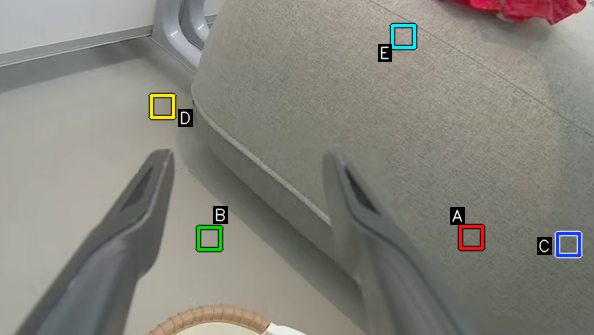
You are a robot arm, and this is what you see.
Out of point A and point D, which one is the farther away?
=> point D
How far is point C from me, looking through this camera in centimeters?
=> 32.6
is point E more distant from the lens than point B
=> no
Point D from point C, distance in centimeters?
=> 54.6
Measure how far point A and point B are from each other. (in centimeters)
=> 29.2
